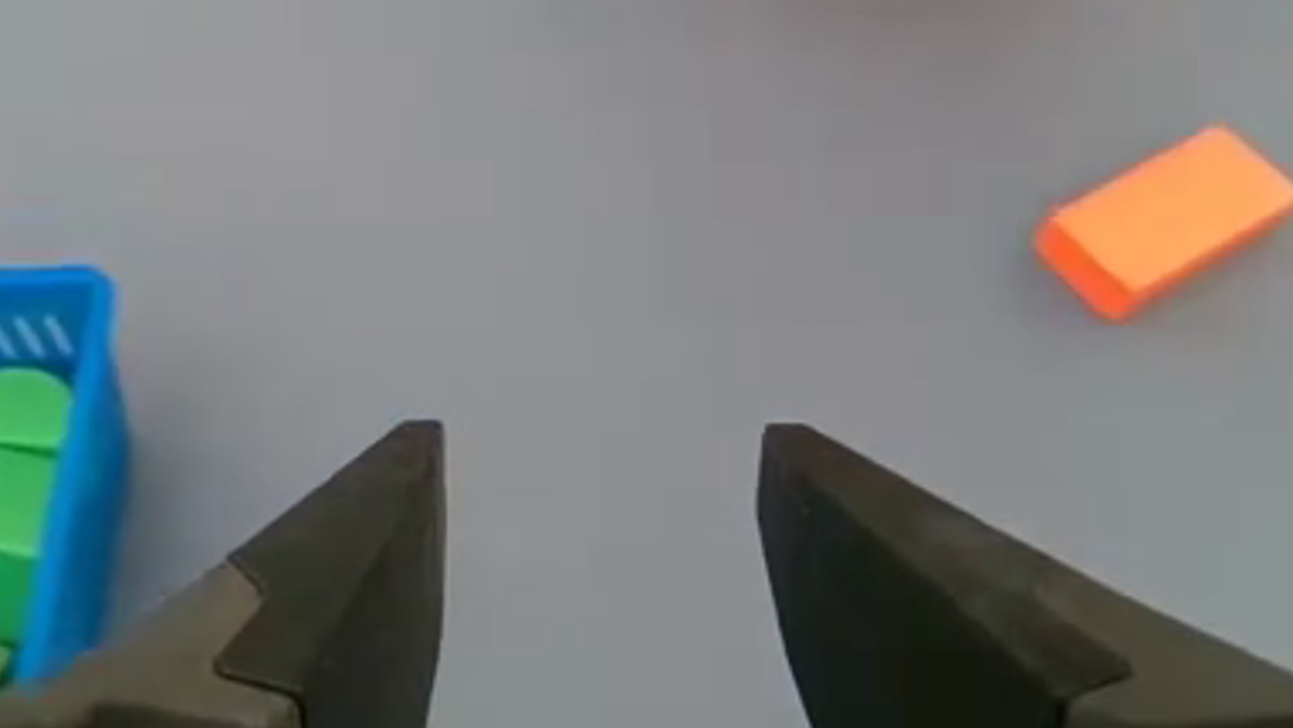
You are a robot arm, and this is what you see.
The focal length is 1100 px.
Determine the physical width of the orange-red block at <1206, 198>. Tell me briefly. The breadth of the orange-red block at <1206, 198> is about 0.032 m.
